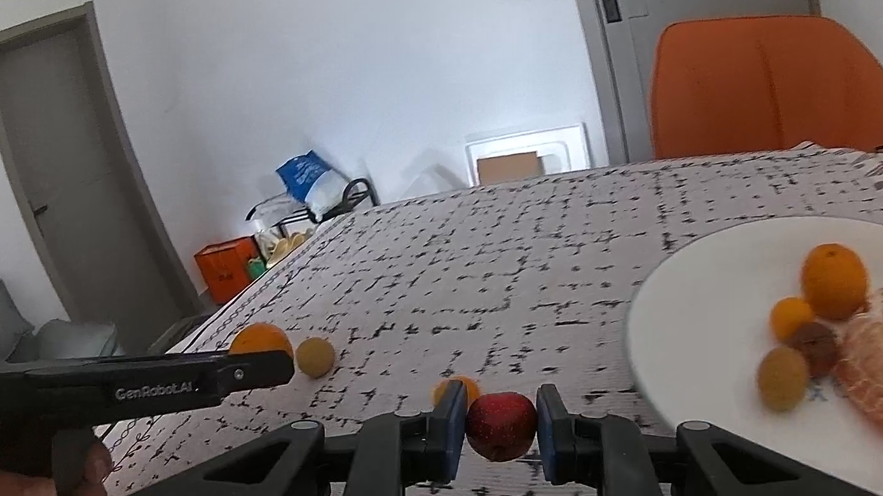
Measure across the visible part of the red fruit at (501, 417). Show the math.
Actual size ≈ 1.8 cm
Edges: (501, 392), (501, 462)
Size in pixels = 462 − 392 = 70 px
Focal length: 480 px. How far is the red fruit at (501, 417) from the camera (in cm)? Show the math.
Distance = focal length × actual size / size in pixels = 480 × 1.8 / 70 = 12.3 cm
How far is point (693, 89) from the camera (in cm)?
64.5
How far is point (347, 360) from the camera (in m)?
0.312
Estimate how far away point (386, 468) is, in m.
0.073
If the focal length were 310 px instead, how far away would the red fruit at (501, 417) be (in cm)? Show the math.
Distance = focal length × actual size / size in pixels = 310 × 1.8 / 70 = 8.0 cm
